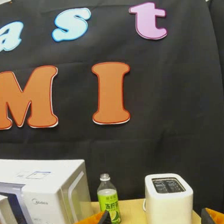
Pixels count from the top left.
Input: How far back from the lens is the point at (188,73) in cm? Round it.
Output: approximately 82 centimetres
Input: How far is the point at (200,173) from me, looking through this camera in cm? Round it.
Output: approximately 76 centimetres
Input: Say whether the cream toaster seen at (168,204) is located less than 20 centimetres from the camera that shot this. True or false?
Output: false
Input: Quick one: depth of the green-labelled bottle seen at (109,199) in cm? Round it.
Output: approximately 50 centimetres
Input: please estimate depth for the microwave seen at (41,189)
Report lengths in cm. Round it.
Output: approximately 32 centimetres
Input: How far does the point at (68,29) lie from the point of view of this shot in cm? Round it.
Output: approximately 85 centimetres
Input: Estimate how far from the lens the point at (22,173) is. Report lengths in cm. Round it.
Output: approximately 43 centimetres
